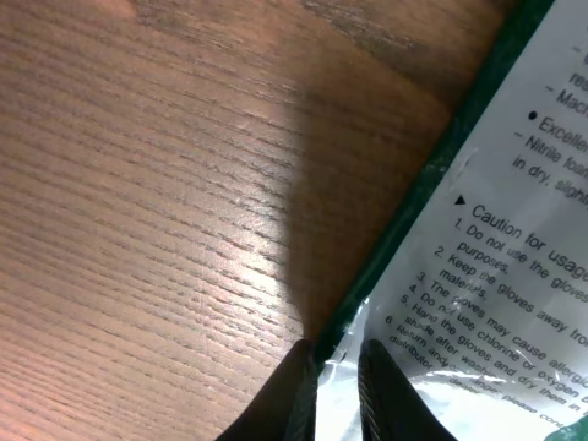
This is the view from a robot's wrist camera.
Input: Compute the norm of the vector from the surface at (425,314) to the surface at (375,322). Answer in a sentence.
Output: The 3D distance between the surface at (425,314) and the surface at (375,322) comes to 0.011 m.
Input: What's the straight distance from the surface at (79,343) over to the surface at (508,370)? Answer in a sentence.
Output: distance from the surface at (79,343) to the surface at (508,370) is roughly 0.111 m
Input: Work out how far the surface at (341,28) is from the camera's viewpoint. Answer in a sentence.
Output: The surface at (341,28) appears at a camera distance of 0.075 m.
Input: How far apart, point to point, are the surface at (227,134) and the surface at (341,28)? Answer in a sentence.
Output: distance from the surface at (227,134) to the surface at (341,28) is roughly 0.032 m
Input: In this picture, how far from the camera is the surface at (425,314)? Answer in a sentence.
Output: From the look of it, the surface at (425,314) is 0.082 m from the camera.
